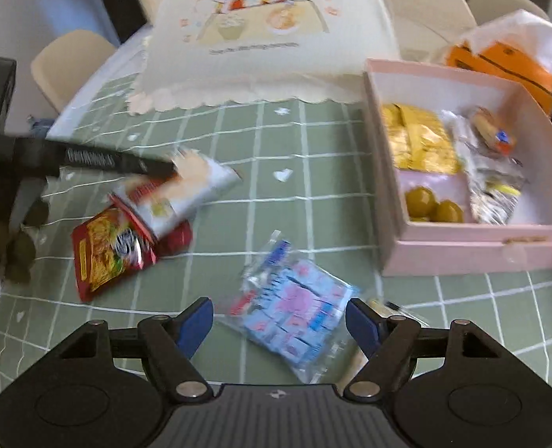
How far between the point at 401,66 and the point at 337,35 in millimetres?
90

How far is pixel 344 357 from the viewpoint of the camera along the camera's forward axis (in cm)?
17.3

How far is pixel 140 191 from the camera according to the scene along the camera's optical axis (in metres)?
0.225

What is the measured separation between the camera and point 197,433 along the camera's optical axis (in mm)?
40

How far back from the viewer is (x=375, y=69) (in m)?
0.249

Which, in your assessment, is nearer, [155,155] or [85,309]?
[85,309]

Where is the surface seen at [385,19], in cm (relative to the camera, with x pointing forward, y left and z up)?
(25.5, -12.2, 23.3)

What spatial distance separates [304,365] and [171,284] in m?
0.121

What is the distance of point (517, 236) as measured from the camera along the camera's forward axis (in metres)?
0.138

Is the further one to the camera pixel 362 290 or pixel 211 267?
pixel 211 267

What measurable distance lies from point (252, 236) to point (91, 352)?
17.0 centimetres

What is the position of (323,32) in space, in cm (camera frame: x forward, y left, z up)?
(28.5, -5.4, 22.3)

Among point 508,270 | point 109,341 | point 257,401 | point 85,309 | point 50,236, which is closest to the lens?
point 257,401

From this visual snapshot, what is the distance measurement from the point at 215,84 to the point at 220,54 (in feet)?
0.135

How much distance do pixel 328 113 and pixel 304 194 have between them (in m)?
0.116

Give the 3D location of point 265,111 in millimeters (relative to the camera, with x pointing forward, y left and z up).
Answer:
(322, 12, 130)

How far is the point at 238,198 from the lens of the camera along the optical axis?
256 mm

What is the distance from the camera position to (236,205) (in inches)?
9.92

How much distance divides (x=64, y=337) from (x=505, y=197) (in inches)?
16.23

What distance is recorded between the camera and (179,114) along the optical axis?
0.351 metres

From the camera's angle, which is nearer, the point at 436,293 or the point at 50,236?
the point at 436,293

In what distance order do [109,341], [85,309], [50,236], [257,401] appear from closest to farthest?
[257,401] < [109,341] < [85,309] < [50,236]

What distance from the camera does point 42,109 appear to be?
142.1 centimetres
